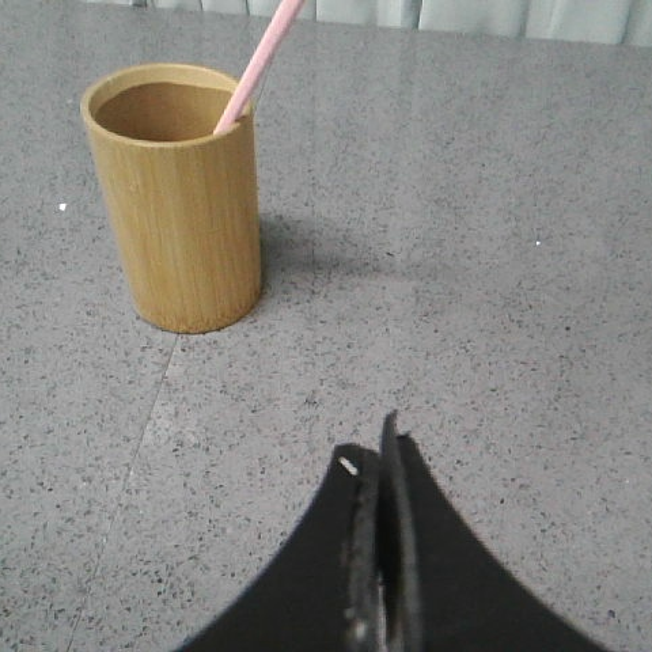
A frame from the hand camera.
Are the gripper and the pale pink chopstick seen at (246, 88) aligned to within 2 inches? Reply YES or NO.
NO.

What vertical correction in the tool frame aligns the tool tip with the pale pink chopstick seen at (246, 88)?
2.3 inches up.

